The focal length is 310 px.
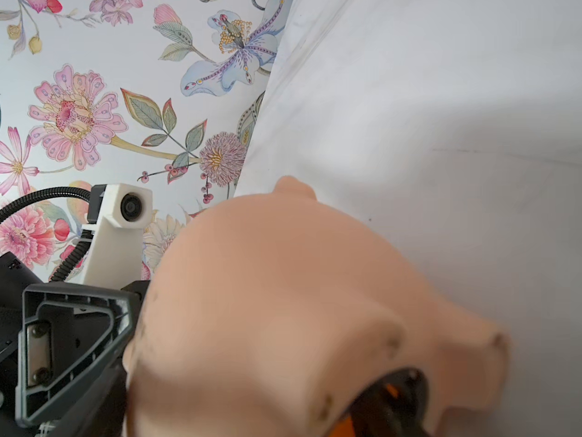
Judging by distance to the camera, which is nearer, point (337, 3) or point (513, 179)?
point (513, 179)

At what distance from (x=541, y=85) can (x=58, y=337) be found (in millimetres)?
221

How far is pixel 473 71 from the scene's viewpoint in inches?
5.17

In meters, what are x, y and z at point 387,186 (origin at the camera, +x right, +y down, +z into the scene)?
(0.044, -0.015, 0.159)

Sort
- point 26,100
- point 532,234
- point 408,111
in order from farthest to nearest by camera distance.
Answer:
point 26,100, point 408,111, point 532,234

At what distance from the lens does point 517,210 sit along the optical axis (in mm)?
106

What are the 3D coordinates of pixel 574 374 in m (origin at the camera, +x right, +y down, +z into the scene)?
(0.065, 0.034, 0.087)

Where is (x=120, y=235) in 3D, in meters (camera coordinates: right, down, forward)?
(-0.128, 0.012, 0.213)

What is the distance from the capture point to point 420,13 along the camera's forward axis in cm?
16.9

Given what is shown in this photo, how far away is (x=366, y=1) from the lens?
0.227 m

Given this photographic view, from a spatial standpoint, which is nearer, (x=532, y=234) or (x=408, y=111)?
(x=532, y=234)

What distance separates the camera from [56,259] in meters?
0.506

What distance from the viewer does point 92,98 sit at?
458mm

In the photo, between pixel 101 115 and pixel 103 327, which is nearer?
pixel 103 327

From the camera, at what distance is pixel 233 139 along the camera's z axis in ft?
1.817

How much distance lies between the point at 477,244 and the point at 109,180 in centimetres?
54.6

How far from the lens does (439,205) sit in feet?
0.430

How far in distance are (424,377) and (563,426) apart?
3.2 centimetres

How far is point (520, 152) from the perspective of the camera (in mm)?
109

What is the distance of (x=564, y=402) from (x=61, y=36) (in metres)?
0.619

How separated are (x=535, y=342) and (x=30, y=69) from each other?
0.623 m

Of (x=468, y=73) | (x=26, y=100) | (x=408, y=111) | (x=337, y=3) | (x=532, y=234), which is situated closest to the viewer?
(x=532, y=234)
